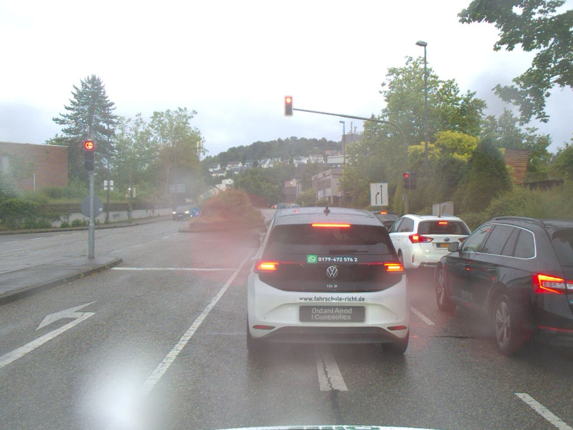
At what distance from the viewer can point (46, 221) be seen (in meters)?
43.2

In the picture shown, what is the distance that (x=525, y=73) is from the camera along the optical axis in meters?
15.6

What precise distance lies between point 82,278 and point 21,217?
3224cm

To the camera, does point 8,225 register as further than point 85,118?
No

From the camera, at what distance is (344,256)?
5.79 meters

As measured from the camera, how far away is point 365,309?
571 cm

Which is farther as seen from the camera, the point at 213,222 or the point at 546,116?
the point at 213,222

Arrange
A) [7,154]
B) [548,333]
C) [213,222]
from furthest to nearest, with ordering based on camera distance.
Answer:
[7,154] > [213,222] > [548,333]

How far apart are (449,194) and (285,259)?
2433 cm

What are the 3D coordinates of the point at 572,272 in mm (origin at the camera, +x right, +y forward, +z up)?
(2720, 5421, -524)

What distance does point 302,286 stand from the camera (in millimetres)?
5738

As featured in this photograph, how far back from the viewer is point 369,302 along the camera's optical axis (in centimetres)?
570

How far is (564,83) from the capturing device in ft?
49.6

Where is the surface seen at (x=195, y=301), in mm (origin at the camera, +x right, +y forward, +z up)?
(-1536, 9838, -1388)

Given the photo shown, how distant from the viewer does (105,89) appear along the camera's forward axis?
80622 mm

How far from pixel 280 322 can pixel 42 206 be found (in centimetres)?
4162

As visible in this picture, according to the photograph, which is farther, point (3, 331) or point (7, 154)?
point (7, 154)

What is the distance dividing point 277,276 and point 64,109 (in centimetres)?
8080

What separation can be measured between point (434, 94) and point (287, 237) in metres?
49.0

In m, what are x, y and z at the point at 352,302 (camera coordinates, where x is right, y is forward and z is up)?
(0.66, 5.70, -0.82)

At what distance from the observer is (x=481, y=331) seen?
299 inches

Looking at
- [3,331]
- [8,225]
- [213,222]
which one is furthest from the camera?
[8,225]

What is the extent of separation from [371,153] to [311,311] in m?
51.4
